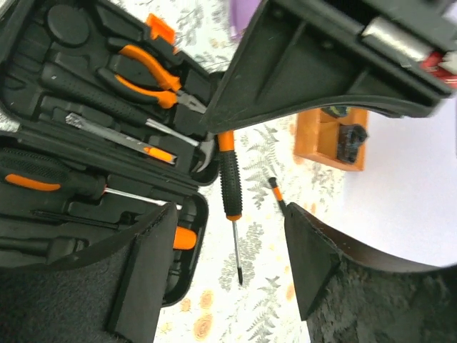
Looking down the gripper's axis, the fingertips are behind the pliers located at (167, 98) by 20 cm.
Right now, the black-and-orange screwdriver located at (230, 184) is 3 cm from the gripper tips.
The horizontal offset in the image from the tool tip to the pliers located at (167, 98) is 7 cm left.
